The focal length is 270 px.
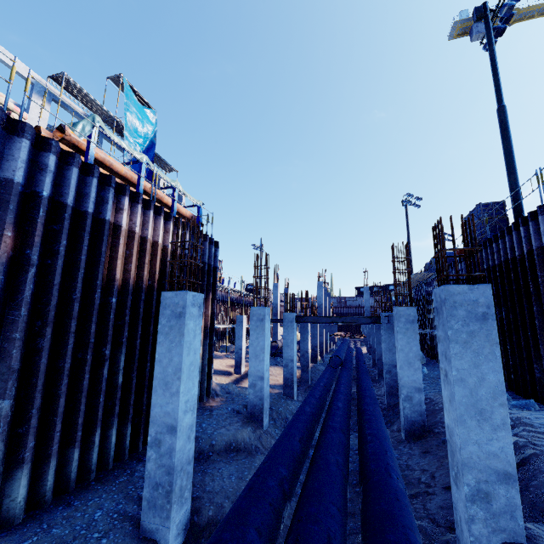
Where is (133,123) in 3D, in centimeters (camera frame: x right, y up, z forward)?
(-1154, 1232, 2259)

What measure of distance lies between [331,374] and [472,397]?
9527 mm

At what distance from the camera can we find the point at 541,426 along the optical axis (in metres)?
6.41

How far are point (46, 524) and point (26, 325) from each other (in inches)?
142

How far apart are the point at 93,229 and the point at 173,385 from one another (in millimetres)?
4461

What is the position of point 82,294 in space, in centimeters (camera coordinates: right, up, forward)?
(-447, -53, 640)

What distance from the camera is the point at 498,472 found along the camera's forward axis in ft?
11.5

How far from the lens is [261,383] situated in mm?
9555

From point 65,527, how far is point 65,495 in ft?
3.63

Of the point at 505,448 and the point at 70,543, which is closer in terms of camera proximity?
the point at 505,448

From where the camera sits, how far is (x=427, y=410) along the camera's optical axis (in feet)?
33.0

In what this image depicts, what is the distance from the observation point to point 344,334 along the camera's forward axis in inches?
1644

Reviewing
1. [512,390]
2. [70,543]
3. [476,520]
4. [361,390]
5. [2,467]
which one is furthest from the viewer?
[512,390]

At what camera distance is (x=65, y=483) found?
5805mm

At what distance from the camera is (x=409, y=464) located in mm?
6715

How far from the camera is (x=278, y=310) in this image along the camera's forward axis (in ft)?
100

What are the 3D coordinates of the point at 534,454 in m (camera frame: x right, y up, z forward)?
(4.87, -3.39, 5.05)

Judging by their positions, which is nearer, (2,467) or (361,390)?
(2,467)

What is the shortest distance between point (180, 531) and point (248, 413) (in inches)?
187

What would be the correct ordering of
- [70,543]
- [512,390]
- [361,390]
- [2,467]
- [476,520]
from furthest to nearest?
[512,390] > [361,390] > [2,467] > [70,543] > [476,520]

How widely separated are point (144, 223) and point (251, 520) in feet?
25.4

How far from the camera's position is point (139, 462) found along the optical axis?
7.12 metres

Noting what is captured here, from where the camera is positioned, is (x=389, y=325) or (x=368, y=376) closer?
(x=368, y=376)
